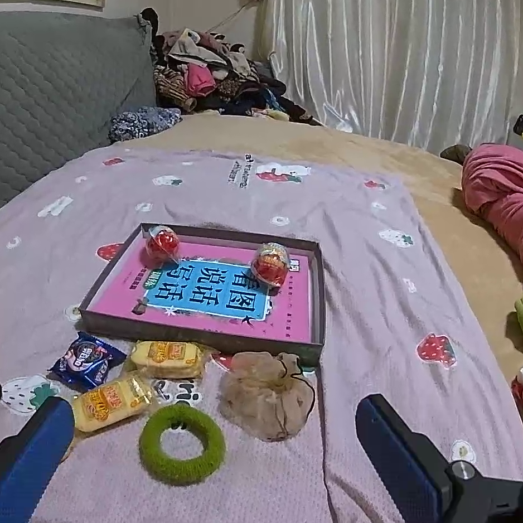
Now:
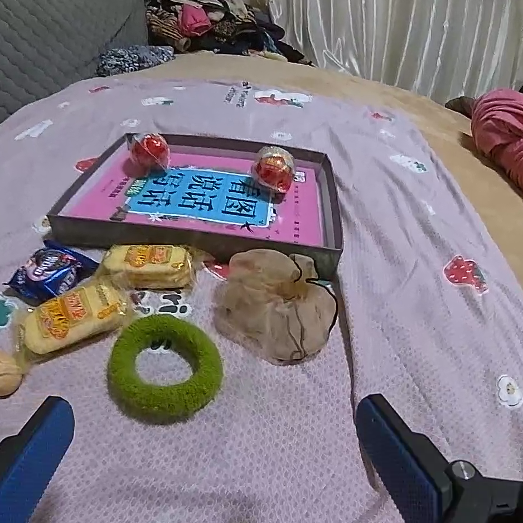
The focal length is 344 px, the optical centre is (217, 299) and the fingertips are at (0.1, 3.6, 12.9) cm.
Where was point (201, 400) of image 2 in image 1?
[209, 468]
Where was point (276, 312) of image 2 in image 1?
[266, 402]
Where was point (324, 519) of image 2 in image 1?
out of view
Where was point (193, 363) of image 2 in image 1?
[203, 441]
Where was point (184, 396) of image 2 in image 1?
[197, 466]
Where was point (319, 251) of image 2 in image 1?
[305, 346]
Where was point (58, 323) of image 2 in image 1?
[100, 409]
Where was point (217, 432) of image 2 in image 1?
[220, 492]
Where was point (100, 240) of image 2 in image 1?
[125, 333]
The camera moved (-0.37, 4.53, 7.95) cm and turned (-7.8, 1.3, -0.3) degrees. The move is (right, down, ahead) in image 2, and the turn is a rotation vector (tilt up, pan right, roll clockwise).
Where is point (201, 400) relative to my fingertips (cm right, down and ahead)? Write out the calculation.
Match in image 1: (209, 468)
Lens distortion: too large to triangulate
Depth by eye ≈ 20.1 cm
Right of the camera ≈ -1.0 cm
Down from the camera ≈ 6.1 cm
From the fingertips = (right, down, depth) - fingertips = (-1.0, 6.1, 20.1) - (0.1, 3.6, 12.9) = (-1.1, 2.5, 7.2) cm
Is that point where the fingertips would close? no
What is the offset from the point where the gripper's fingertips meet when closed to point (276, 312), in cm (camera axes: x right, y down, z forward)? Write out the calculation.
Match in image 1: (266, 402)
Lens distortion: too large to triangulate
Depth by eye ≈ 24.0 cm
Right of the camera = (x - centre x) * depth / focal length = (276 - 217) * 24.0 / 344 = 4.1 cm
Down from the camera = (y - centre y) * depth / focal length = (312 - 299) * 24.0 / 344 = 0.9 cm
From the fingertips = (right, down, depth) - fingertips = (4.1, 0.9, 24.0) - (0.1, 3.6, 12.9) = (4.0, -2.7, 11.1) cm
Is that point where the fingertips would close? no
